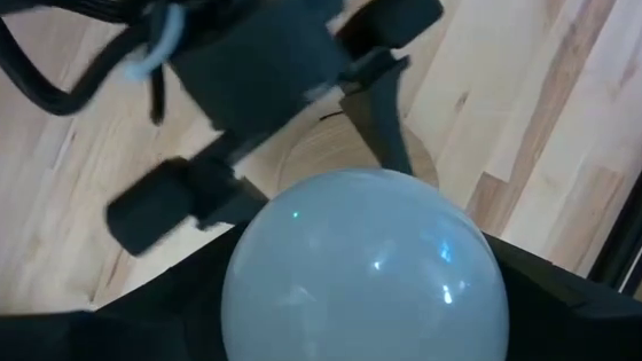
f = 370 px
Between the lightbulb seen at 363,272 and the spot at 589,151, the more distant from the lens is the spot at 589,151.
In this image, the depth of the spot at 93,159 is roughly 34.8 cm.
Between the spot at 507,38 and the spot at 402,313, the greater distance from the camera belongs to the spot at 507,38.
The camera sees the spot at 456,322 at a depth of 7.2 cm.
As far as I can tell, the spot at 17,39 is 33.5 cm from the camera.
